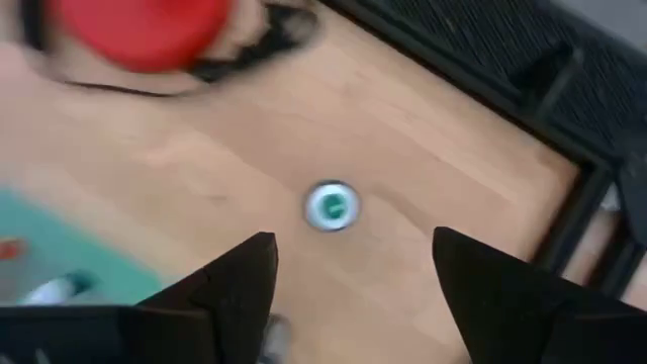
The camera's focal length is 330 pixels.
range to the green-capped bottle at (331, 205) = 279 millimetres
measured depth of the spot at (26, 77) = 279 millimetres
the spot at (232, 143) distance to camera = 283 millimetres
